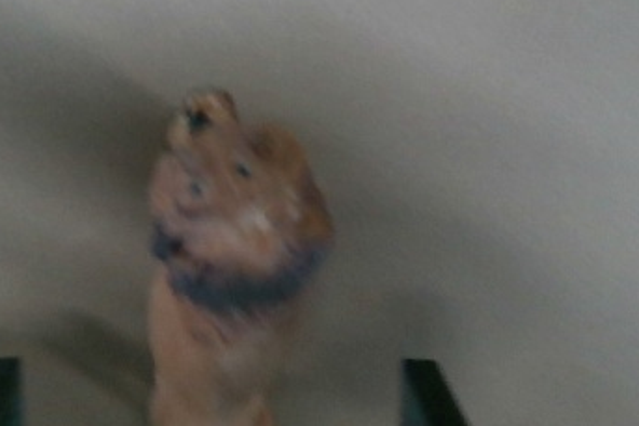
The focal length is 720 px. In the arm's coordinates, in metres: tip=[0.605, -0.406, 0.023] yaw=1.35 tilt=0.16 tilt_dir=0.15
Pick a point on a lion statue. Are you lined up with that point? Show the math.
Lion statue: at (224, 287)
Spot straight below the gripper: (212, 382)
Gap right in the picture ≈ 0.004 m
Gap up in the picture ≈ 0.038 m
Picture right, in the arm's axes = (cos(yaw), sin(yaw)) = (cos(1.35), sin(1.35)) = (0.219, 0.976)
Picture up, in the arm's axes = (-sin(yaw), cos(yaw)) = (-0.976, 0.219)
Move = gap right × picture right + gap up × picture up = 0.004 × (0.219, 0.976) + 0.038 × (-0.976, 0.219) = (-0.036, 0.012) m
New position = tip + move = (0.605, -0.406) + (-0.036, 0.012) = (0.569, -0.394) m
Distance to move = √((-0.036)² + 0.012²) = 0.038 m
Lined up (within 0.02 m)? 0.038 ≥ 0.02, so no
